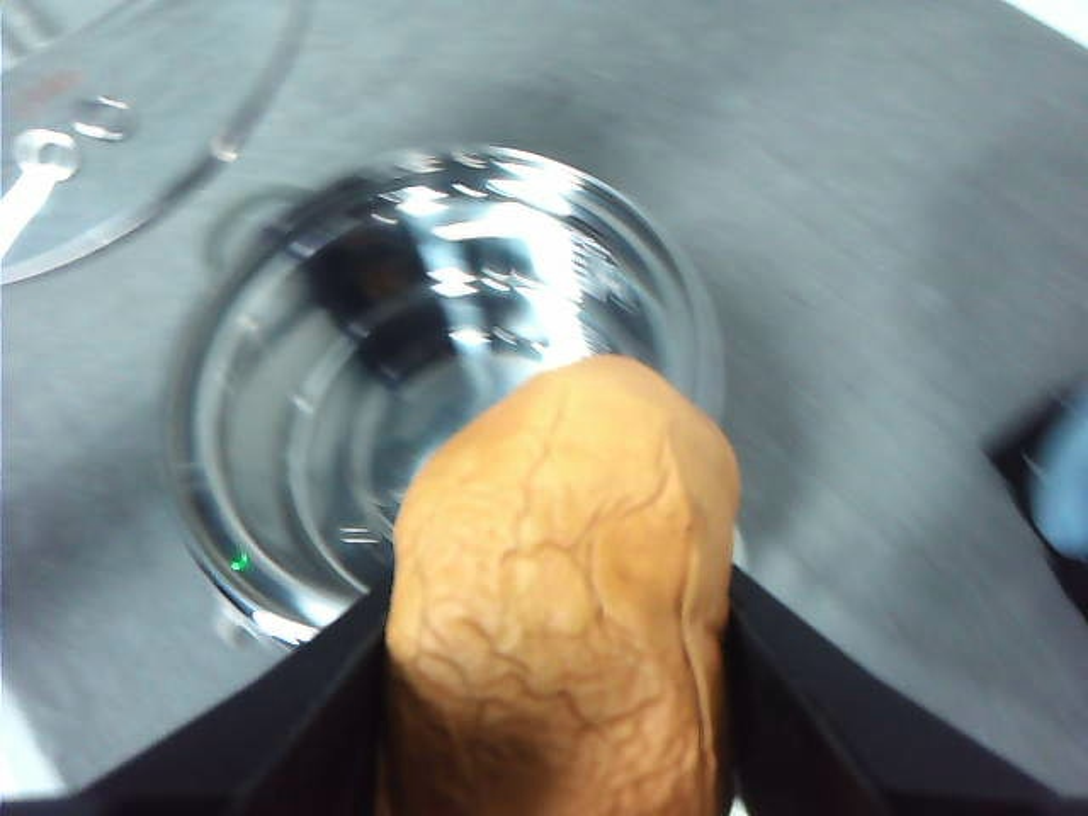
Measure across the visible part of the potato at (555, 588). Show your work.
Actual size ~ 4.4 cm
Opposite edges: (394, 579), (728, 599)
Size in pixels = sqrt((728 - 394)**2 + (599 - 579)**2) = 335 px
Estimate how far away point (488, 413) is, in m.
0.108
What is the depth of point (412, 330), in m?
0.432
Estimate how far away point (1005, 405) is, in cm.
44.2
